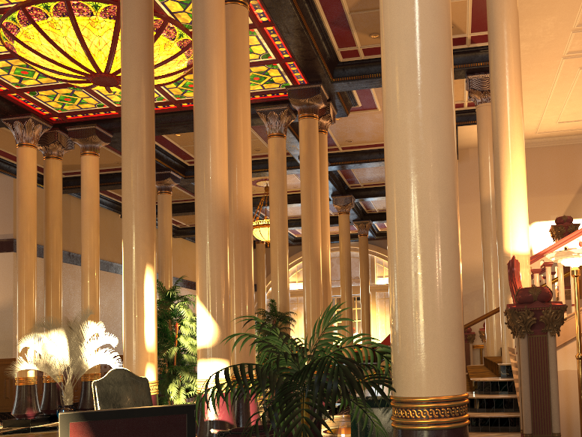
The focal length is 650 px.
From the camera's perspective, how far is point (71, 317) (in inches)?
761

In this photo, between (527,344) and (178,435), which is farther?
(527,344)

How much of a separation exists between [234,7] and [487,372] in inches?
215

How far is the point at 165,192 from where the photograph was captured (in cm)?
1728

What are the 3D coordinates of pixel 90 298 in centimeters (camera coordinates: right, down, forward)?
(-397, 163, 1343)

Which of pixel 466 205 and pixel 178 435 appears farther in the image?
pixel 466 205

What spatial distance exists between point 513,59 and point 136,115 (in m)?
4.15

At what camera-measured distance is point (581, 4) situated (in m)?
10.2

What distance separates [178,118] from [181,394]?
7.92 m

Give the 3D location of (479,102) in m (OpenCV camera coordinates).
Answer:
(3.32, -2.05, 11.67)

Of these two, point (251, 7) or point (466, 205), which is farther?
point (466, 205)

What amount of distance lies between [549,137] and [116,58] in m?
10.8

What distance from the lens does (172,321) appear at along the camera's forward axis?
769 centimetres

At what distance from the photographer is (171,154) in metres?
16.9

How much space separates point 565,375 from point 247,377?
355cm

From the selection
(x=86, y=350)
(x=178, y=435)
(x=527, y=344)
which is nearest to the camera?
(x=178, y=435)

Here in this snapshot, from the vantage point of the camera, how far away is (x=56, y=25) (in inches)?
395

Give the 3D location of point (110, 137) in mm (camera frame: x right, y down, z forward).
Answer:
(-3754, -1641, 14470)

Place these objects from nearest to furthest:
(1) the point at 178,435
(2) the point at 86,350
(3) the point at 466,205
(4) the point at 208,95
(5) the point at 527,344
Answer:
(1) the point at 178,435, (5) the point at 527,344, (4) the point at 208,95, (2) the point at 86,350, (3) the point at 466,205

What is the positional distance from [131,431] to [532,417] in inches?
128

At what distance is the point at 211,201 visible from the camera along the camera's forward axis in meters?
7.00

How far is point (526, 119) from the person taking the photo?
15.1 metres

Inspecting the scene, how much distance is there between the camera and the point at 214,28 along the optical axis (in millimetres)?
7395
